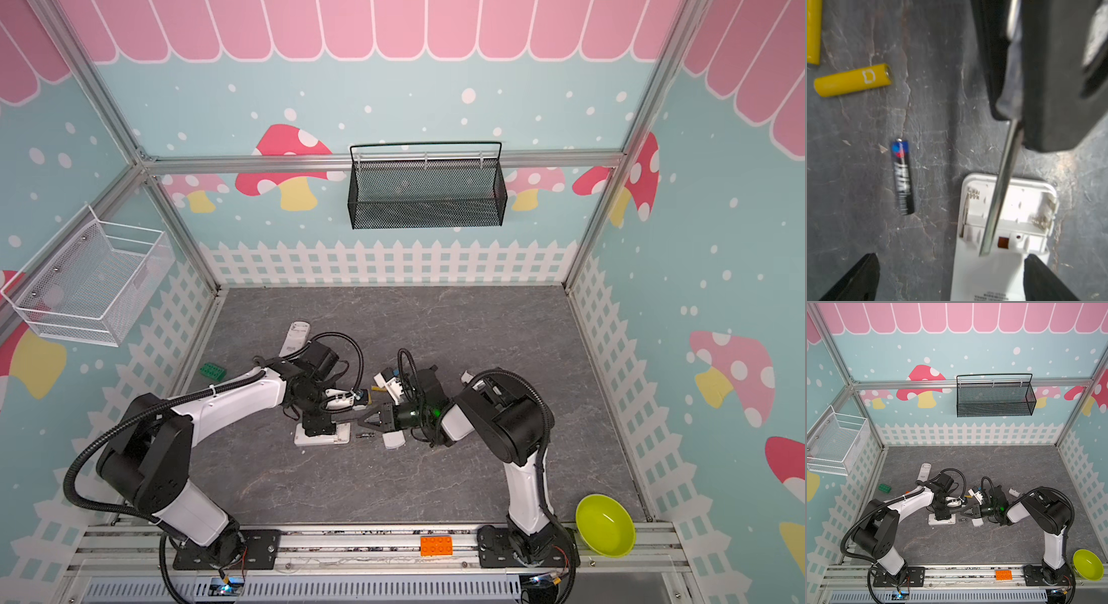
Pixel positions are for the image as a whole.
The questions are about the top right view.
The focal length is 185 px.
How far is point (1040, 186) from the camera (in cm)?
10.5
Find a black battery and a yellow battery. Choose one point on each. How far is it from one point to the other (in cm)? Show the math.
Black battery: at (903, 177), depth ≈ 12.0 cm
Yellow battery: at (852, 80), depth ≈ 10.1 cm
Gap across the image ≈ 5.6 cm
Depth gap = 12.0 - 10.1 = 1.9 cm
Distance = sqrt(gap across the image^2 + depth gap^2) = sqrt(5.6^2 + 1.9^2) = 5.9 cm
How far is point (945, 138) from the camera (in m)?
0.112
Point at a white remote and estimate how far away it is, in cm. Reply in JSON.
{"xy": [993, 286], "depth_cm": 11.1}
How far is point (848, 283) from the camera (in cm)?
7.1
